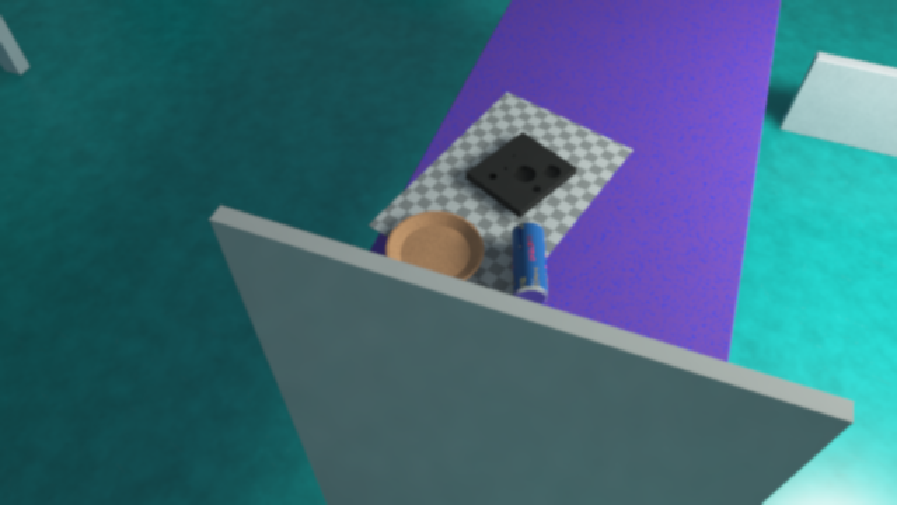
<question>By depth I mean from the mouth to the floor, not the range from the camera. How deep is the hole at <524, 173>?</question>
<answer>11 mm</answer>
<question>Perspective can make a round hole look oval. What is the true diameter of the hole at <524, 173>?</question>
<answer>41 mm</answer>
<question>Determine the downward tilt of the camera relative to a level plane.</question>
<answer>52°</answer>
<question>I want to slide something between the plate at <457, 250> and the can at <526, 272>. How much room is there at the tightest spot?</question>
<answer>45 mm</answer>
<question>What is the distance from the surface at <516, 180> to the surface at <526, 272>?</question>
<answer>230 mm</answer>
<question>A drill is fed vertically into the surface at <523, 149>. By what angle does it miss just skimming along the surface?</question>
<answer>90°</answer>
